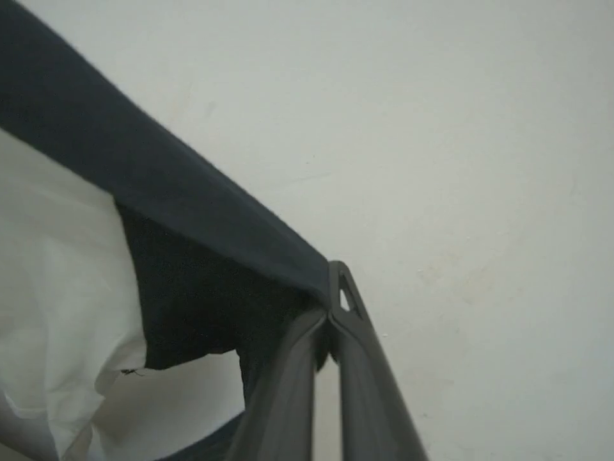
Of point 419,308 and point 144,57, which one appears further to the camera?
point 419,308

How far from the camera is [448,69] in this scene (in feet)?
0.863

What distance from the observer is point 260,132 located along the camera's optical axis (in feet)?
0.573

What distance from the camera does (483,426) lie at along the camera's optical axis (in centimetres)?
24.2

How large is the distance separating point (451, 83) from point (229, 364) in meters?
0.313

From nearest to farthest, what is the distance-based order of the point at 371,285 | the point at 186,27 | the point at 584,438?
the point at 186,27 < the point at 371,285 < the point at 584,438

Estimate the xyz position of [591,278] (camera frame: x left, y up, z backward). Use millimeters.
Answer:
(-240, -41, -245)

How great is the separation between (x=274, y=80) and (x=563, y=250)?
26.5 centimetres

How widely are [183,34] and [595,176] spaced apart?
0.324 metres

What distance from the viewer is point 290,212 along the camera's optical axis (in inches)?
7.56

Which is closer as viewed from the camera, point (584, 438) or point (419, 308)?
point (419, 308)

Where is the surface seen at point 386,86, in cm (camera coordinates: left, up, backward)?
(-6.7, 12.2, -26.1)

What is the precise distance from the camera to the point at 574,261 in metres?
0.247

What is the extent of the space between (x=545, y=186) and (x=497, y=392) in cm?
17.3

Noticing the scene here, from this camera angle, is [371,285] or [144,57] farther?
[371,285]

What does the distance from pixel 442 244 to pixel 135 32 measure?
207 mm

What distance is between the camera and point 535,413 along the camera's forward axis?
9.10 inches

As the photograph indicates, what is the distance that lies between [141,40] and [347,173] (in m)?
0.129

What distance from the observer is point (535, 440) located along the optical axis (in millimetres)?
243

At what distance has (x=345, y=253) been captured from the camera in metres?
0.197

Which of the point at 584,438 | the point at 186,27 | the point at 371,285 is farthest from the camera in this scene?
the point at 584,438

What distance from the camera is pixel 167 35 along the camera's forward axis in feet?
0.530

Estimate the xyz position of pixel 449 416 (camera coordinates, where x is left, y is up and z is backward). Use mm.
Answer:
(-114, -149, -242)
